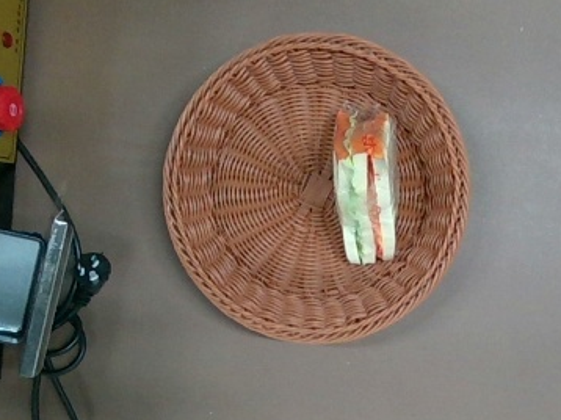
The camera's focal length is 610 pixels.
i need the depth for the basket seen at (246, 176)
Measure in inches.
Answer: Roughly 24.1 inches
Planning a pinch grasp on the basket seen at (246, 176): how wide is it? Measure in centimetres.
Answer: Roughly 29.2 centimetres
